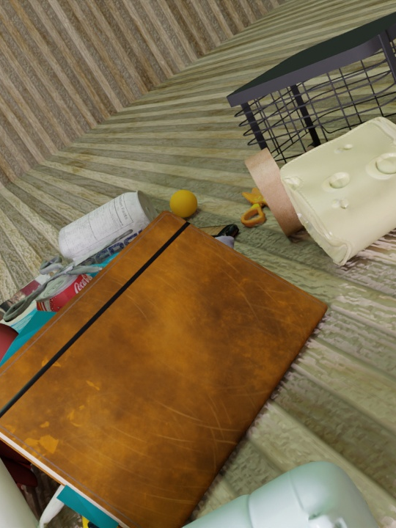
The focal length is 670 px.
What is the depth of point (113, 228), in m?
0.937
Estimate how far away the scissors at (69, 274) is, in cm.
63.9
